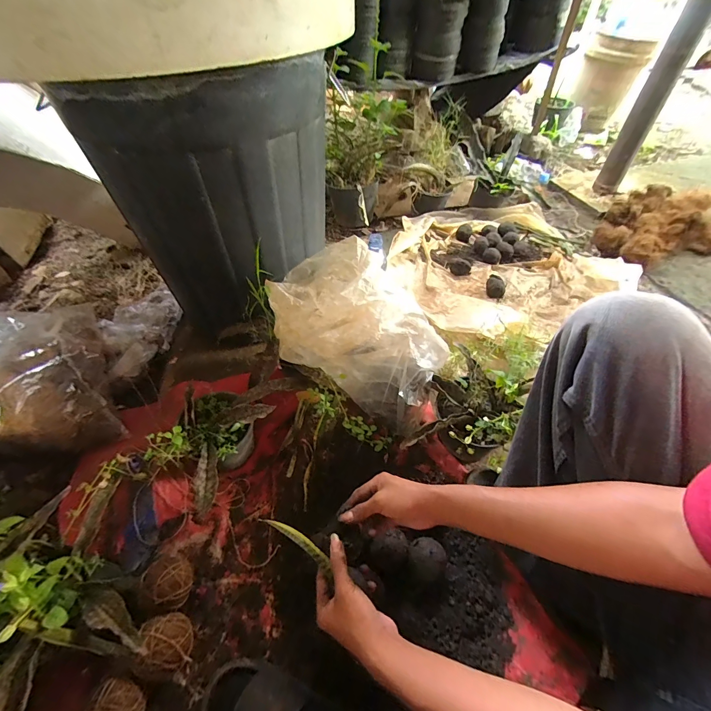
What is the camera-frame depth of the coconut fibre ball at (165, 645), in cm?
45.6
